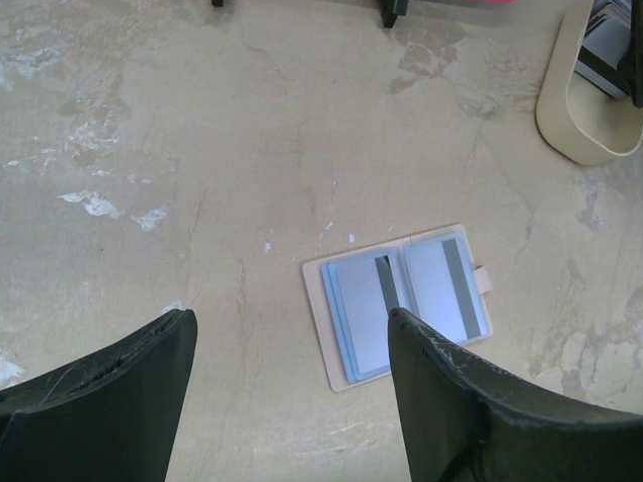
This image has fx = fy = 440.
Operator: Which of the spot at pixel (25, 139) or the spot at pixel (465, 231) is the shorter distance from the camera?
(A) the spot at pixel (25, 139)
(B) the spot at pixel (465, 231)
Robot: A
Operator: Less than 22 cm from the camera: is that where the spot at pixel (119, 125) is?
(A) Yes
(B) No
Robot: B
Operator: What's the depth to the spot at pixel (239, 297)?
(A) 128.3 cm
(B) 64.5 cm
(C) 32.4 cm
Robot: C
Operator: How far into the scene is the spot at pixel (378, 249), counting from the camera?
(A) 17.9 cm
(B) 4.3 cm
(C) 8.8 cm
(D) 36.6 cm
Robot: D
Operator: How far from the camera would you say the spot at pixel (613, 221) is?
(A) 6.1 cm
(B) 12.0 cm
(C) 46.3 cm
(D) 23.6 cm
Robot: C
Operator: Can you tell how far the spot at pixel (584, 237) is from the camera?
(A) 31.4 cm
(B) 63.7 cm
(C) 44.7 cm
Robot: C
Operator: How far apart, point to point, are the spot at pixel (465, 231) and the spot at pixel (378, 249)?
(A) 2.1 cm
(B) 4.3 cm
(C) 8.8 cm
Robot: C
